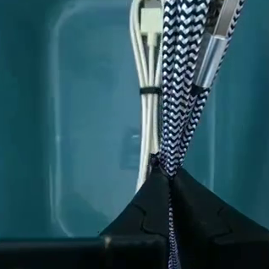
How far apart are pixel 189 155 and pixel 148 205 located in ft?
0.329

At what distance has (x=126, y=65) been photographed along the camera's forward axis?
0.177 metres

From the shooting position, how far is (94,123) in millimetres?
186

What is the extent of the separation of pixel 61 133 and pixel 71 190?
4.0 centimetres

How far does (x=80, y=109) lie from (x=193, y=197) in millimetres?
125

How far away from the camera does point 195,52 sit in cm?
8.1

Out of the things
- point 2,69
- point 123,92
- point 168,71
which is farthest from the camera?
point 123,92

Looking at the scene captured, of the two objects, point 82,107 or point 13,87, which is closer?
point 13,87

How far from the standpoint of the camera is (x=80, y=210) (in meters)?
0.192

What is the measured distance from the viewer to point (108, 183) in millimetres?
187

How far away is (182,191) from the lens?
0.084 meters

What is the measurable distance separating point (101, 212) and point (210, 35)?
0.144 meters

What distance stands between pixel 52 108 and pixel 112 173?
0.060 meters

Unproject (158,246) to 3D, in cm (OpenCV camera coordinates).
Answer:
(0.3, 1.4, 3.5)

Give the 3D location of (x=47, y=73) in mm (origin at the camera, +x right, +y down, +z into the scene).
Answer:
(-59, -41, 184)

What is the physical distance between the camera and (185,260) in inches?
3.25

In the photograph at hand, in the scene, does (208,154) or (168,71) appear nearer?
(168,71)

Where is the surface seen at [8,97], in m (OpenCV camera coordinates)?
(-0.075, -0.022, 0.163)

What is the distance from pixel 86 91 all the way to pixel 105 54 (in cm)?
2.7

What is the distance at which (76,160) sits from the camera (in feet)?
0.623

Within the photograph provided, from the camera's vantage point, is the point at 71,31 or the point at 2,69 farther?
the point at 71,31

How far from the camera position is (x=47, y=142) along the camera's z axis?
0.618 ft

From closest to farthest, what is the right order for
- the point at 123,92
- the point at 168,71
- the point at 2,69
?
the point at 168,71, the point at 2,69, the point at 123,92
